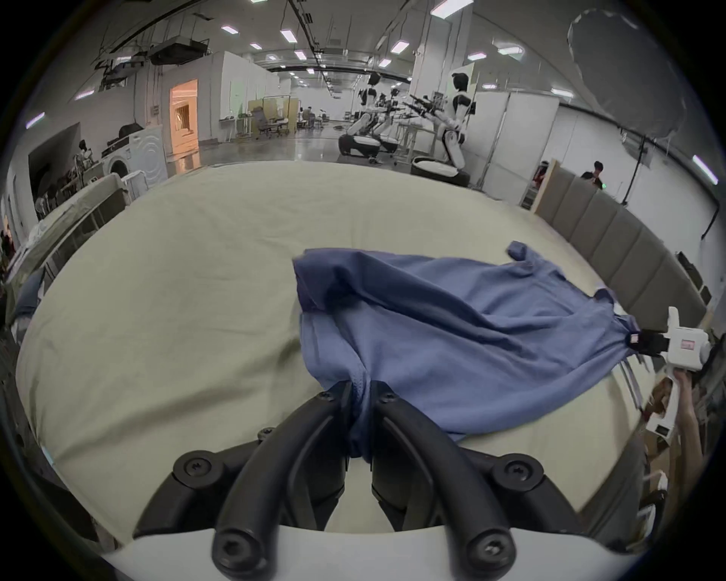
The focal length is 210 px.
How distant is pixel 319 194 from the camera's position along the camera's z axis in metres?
0.516

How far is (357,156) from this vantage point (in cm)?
323.5

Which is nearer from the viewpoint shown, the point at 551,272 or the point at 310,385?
the point at 310,385

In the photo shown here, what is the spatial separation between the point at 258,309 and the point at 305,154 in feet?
13.707

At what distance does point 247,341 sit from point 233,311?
0.162ft

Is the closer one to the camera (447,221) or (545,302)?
(545,302)

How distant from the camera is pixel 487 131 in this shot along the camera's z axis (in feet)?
8.132

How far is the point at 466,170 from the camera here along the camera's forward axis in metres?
3.230

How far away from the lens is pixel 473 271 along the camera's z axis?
0.330 meters

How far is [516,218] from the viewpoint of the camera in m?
0.750

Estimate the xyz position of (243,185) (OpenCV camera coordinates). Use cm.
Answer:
(-36.4, -32.4, 53.7)

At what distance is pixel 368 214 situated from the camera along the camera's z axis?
46.2 centimetres

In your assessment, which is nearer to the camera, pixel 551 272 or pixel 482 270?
pixel 482 270

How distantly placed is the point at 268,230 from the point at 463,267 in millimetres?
351

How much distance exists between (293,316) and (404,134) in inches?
192.75

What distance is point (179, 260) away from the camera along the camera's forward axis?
0.893 ft

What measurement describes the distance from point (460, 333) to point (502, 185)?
3.315 m

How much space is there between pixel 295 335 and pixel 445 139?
9.076 feet

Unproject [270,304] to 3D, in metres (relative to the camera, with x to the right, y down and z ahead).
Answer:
(-0.111, 0.016, 0.243)

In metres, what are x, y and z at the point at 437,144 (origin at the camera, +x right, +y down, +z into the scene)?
(1.605, -3.178, 3.757)

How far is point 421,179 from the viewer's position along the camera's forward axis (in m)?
0.848

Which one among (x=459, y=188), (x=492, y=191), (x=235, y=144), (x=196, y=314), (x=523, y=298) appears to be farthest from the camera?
(x=235, y=144)

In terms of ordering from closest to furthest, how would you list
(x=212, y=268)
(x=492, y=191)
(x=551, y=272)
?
(x=212, y=268) → (x=551, y=272) → (x=492, y=191)
